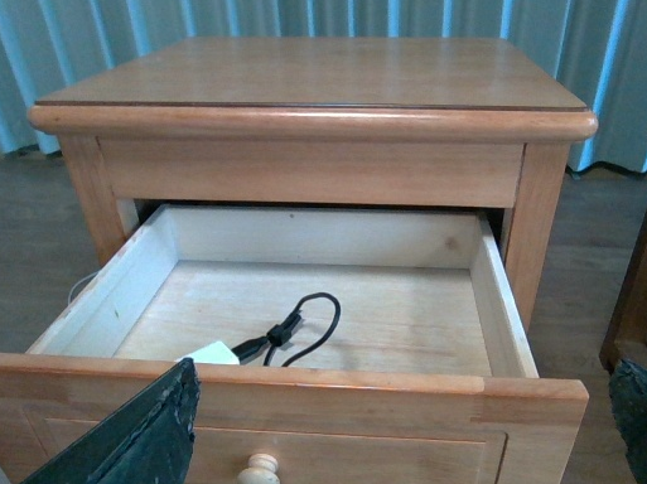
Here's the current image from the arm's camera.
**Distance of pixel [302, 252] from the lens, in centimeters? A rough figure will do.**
About 55 centimeters

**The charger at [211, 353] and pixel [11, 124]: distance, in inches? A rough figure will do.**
About 67 inches

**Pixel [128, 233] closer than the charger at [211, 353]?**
No

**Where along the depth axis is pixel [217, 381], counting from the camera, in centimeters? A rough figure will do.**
About 28 centimeters

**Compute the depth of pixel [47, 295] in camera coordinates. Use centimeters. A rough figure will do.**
About 107 centimeters

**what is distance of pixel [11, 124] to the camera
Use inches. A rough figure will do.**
About 68 inches

